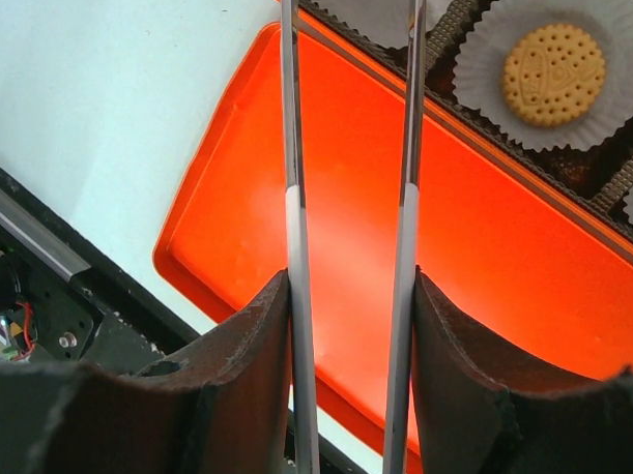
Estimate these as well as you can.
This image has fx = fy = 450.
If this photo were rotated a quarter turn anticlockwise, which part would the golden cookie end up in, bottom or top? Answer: top
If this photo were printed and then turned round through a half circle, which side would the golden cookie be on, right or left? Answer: left
